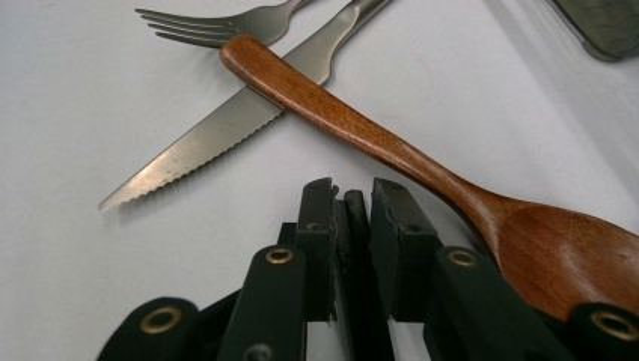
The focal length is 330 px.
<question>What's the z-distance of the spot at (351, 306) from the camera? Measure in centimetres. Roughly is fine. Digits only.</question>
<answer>8</answer>
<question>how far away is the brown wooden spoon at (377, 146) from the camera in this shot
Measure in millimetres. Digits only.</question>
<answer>108</answer>
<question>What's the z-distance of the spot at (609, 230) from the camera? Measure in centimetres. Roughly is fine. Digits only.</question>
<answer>9</answer>
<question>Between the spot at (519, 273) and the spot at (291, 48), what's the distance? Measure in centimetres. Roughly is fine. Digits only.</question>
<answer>12</answer>
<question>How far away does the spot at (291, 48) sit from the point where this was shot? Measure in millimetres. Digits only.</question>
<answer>144</answer>
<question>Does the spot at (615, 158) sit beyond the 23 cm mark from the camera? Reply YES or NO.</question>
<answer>NO.</answer>
